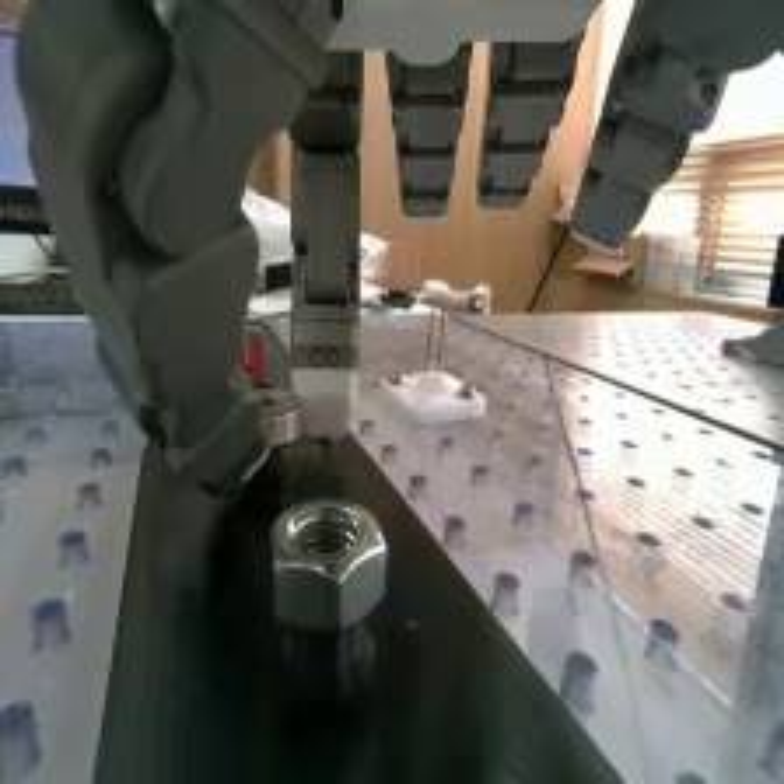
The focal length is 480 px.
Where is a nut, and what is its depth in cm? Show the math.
Position in the image: (327, 558)
Edge pixels: (274, 567), (383, 567)
Size in the image = 383 − 274 = 109 px
Actual size ≈ 1.7 cm
Depth = focal length × actual size / size in the image = 480 × 1.7 / 109 = 7.5 cm
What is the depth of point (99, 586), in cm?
10.9
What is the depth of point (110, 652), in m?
0.093
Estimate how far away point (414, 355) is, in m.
0.319
